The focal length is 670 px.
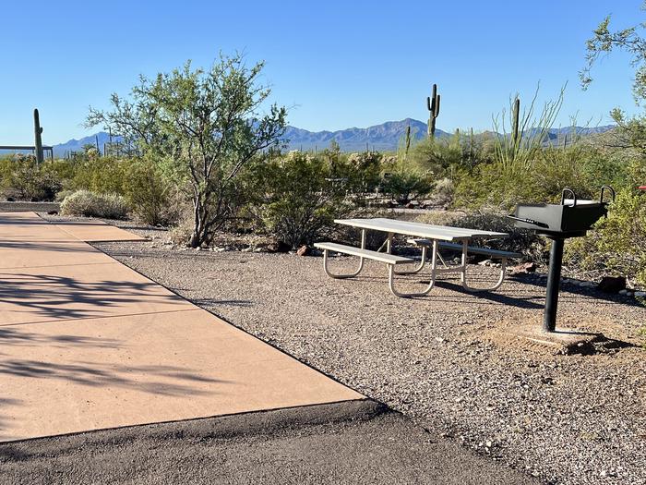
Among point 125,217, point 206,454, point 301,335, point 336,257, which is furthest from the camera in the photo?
point 125,217

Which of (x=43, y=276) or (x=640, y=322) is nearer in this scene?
(x=640, y=322)

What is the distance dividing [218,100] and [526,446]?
29.5 feet

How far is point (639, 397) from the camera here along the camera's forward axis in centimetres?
466

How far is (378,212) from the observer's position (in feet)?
44.1

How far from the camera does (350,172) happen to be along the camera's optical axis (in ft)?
42.3

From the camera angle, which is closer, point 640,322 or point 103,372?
point 103,372

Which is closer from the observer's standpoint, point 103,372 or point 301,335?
point 103,372

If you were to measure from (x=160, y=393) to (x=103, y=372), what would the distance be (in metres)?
0.62

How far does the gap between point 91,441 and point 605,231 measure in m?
5.62

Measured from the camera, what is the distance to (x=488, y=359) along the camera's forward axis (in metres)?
5.47

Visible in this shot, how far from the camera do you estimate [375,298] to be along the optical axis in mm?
7934

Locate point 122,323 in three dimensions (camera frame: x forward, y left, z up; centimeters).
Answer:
(624, 187, -76)

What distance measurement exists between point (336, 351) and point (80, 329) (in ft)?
7.58

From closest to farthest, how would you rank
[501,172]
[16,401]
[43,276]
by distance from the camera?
[16,401]
[43,276]
[501,172]

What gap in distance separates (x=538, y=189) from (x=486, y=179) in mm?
1529

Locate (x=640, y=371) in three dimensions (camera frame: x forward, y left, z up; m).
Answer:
(5.20, -2.46, -1.00)

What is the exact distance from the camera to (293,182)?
12406 millimetres

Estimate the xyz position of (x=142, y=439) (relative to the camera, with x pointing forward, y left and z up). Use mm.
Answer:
(3748, 1009, -1099)

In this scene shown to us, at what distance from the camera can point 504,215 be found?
11.7 metres

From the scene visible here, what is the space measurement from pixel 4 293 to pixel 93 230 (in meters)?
7.02

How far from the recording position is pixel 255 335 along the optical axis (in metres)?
6.06

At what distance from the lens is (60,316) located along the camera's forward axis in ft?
21.3
